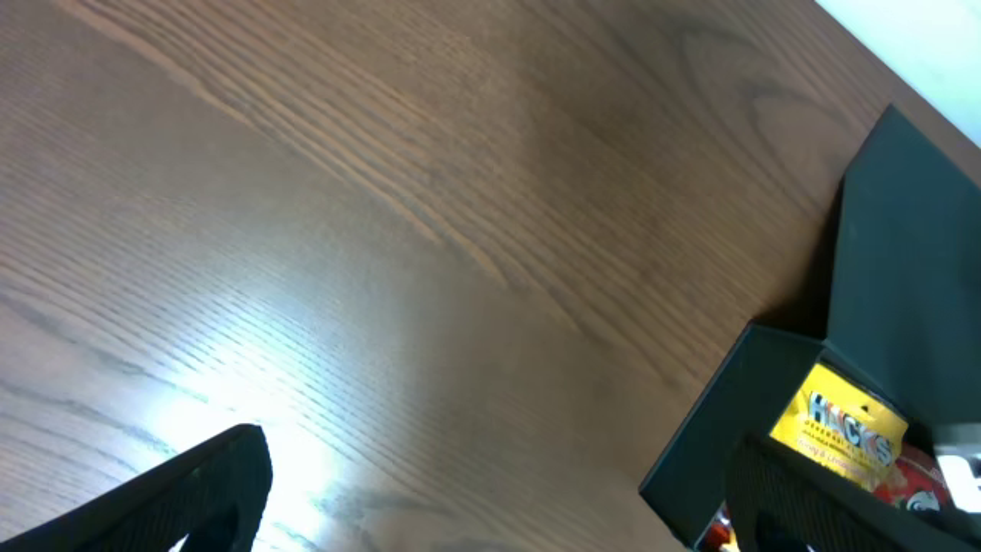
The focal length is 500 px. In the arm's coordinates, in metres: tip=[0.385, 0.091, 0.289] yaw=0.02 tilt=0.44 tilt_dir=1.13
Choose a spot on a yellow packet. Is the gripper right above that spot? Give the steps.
Yellow packet: at (839, 427)
Spot straight below the gripper: (413, 295)
Offset right in the picture ≈ 0.311 m
Offset up in the picture ≈ -0.094 m
Picture right, in the arm's axes = (cos(yaw), sin(yaw)) = (cos(0.02), sin(0.02)) = (1.000, 0.020)
Picture up, in the arm's axes = (-sin(yaw), cos(yaw)) = (-0.020, 1.000)
Move = offset right · picture right + offset up · picture up = 0.311 · (1.000, 0.020) + (-0.094) · (-0.020, 1.000) = (0.313, -0.088) m
New position = tip + move = (0.385, 0.091) + (0.313, -0.088) = (0.698, 0.003) m
Distance to move = √(0.313² + (-0.088)²) = 0.325 m
Lined up (within 0.02 m)? 0.325 ≥ 0.02, so no
